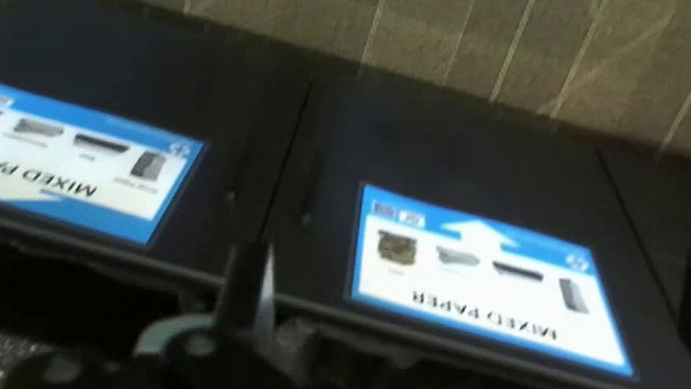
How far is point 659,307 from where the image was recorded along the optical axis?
84.9cm

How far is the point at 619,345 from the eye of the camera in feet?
2.519

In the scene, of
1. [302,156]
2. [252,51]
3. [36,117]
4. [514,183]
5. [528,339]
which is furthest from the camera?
[252,51]

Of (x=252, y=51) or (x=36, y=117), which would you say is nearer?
(x=36, y=117)

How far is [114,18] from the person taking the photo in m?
1.134

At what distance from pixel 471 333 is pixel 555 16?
680 millimetres

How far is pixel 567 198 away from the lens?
102.2 cm

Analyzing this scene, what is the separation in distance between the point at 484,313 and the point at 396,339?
0.102 m

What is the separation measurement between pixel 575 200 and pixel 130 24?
2.244ft

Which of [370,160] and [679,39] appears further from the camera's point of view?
[679,39]

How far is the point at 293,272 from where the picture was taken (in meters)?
0.728

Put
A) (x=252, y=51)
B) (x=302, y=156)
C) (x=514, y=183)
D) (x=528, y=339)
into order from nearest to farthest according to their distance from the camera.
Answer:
(x=528, y=339) → (x=302, y=156) → (x=514, y=183) → (x=252, y=51)

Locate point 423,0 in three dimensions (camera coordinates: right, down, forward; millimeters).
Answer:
(125, -311, 1225)

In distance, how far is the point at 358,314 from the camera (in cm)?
70.3

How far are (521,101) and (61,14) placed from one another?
737 millimetres

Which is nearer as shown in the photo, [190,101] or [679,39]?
[190,101]

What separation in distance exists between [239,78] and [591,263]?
20.50 inches

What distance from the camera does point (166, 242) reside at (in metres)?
0.713

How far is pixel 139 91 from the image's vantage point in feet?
3.131

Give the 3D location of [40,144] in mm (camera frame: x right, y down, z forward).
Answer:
(-316, -52, 794)

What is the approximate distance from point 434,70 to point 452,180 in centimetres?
36.0

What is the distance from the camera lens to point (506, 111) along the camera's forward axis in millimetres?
1273

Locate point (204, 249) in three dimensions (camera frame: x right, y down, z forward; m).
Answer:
(-0.132, 0.051, 0.723)
